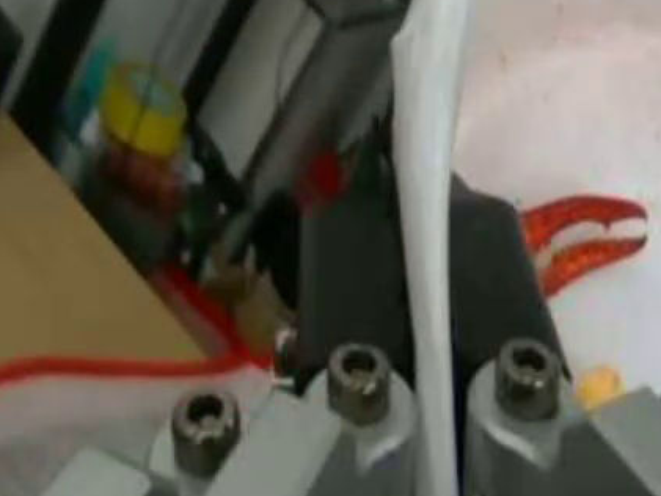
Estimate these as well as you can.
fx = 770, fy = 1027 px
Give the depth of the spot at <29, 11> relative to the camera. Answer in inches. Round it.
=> 40 inches
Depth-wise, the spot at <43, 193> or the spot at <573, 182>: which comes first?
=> The spot at <573, 182>
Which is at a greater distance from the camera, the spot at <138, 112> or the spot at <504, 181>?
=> The spot at <138, 112>
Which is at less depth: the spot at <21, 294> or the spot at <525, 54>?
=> The spot at <525, 54>
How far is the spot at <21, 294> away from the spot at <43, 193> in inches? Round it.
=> 5 inches
